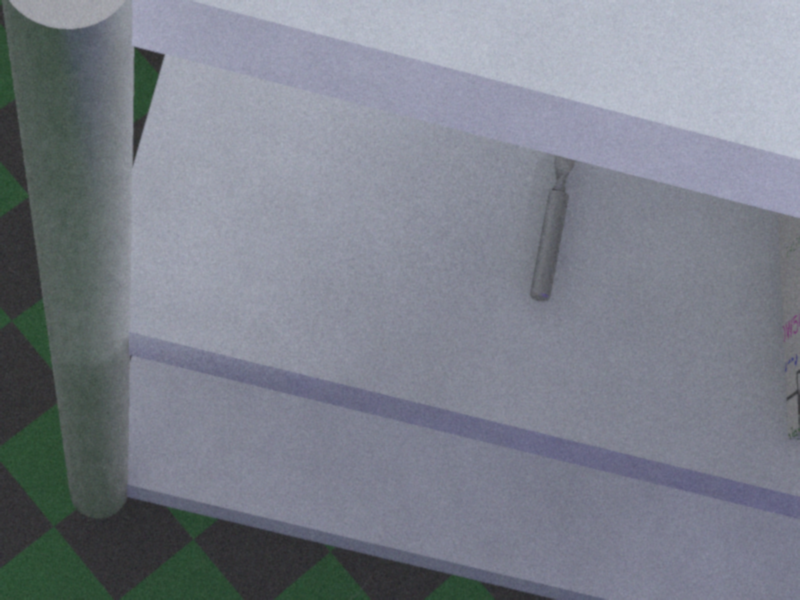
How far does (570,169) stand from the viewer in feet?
1.320

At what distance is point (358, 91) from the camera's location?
24.8 cm

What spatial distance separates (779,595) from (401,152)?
225mm

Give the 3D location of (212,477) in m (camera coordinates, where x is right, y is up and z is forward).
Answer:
(-0.057, -0.054, 0.531)

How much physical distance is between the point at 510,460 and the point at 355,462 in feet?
0.161

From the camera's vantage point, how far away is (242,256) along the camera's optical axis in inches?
15.29

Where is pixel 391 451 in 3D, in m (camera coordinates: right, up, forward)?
(-0.003, -0.047, 0.542)

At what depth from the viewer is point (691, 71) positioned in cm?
24.1

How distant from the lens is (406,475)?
0.540m

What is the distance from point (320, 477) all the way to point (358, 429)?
0.064 ft

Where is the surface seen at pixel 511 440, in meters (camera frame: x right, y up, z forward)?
(0.025, -0.032, 0.396)

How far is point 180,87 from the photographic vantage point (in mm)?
399

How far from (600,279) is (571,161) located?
1.12 inches

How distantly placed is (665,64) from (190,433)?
31.9 centimetres

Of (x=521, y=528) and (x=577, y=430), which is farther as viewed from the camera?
(x=521, y=528)

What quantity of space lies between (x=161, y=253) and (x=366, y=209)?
47 millimetres

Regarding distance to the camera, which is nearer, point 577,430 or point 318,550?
point 577,430

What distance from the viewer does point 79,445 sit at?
0.451 metres

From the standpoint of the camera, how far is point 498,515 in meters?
0.540

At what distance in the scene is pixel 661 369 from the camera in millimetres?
395

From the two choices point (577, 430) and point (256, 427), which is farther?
point (256, 427)
